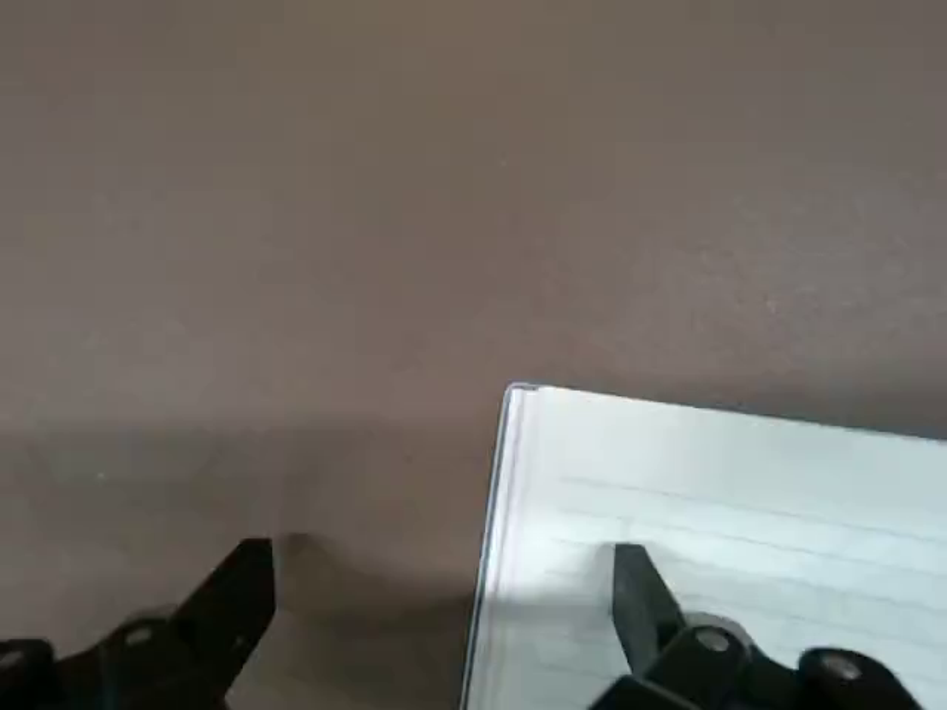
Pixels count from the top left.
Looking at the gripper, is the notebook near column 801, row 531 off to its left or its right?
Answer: right
